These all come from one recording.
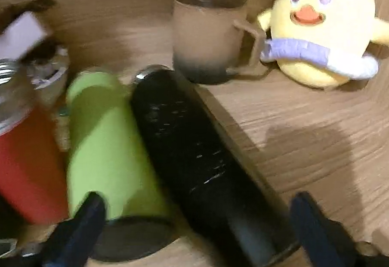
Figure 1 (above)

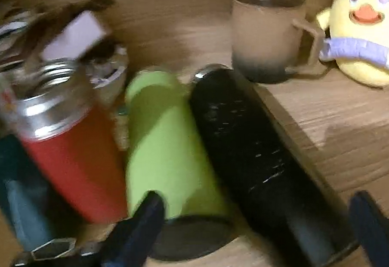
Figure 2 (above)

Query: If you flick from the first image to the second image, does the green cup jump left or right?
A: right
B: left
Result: A: right
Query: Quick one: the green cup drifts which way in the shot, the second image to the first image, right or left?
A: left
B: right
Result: A: left
